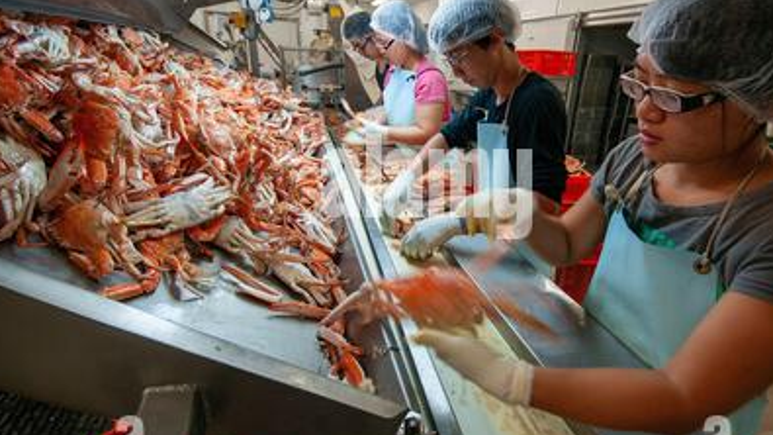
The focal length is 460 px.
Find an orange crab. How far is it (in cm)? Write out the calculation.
Pixel: (433, 302)
Edge pixels: (341, 302), (554, 334)
Size in pixels = √((554 − 341)² + (334 − 302)²) = 215 px
Real size ≈ 37.1 cm
Depth = focal length × real size / size in pixels = 460 × 37.1 / 215 = 79.4 cm
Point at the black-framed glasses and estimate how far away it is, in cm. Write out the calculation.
Pixel: (666, 96)
Edge pixels: (619, 85), (725, 98)
Size in pixels = √((725 − 619)² + (98 − 85)²) = 107 px
Real size ≈ 15.2 cm
Depth = focal length × real size / size in pixels = 460 × 15.2 / 107 = 65.3 cm
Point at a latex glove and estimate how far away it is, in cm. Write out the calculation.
Pixel: (482, 365)
Edge pixels: (417, 332), (529, 390)
Size in pixels = √((529 − 417)² + (390 − 332)²) = 126 px
Real size ≈ 16.3 cm
Depth = focal length × real size / size in pixels = 460 × 16.3 / 126 = 59.5 cm
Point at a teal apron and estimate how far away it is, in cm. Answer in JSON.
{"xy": [660, 294], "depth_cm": 79.0}
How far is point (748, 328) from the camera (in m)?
0.544
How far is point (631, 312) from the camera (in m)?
0.853
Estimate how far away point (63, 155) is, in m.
0.789
